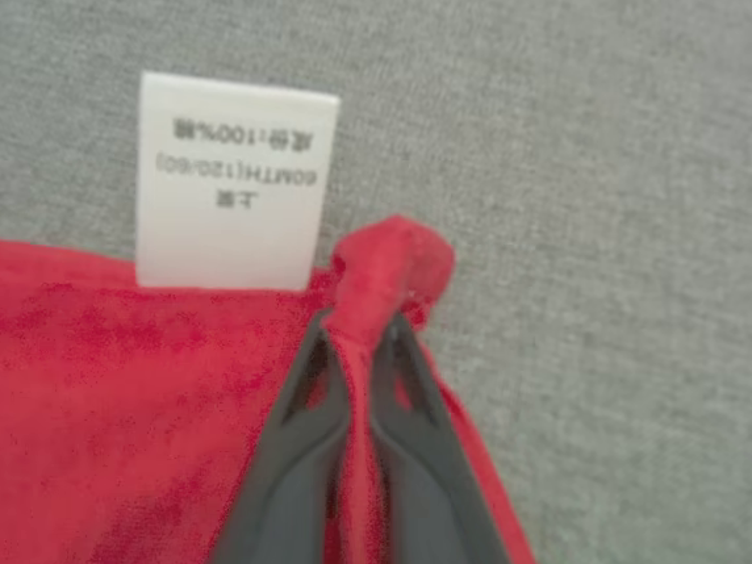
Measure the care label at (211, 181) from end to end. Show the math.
Actual size ≈ 2.5 cm
Edge pixels: (135, 178), (326, 187)
Size in the image = √((326 - 135)² + (187 - 178)²) = 191 px
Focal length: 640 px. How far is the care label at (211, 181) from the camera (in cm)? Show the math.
Depth = focal length · actual size / size in the image = 640 · 2.5 / 191 = 8.4 cm
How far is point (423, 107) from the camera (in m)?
0.125
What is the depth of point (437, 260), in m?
0.103
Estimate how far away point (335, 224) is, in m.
0.111
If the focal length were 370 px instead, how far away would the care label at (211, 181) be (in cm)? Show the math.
Depth = focal length · actual size / size in the image = 370 · 2.5 / 191 = 4.8 cm
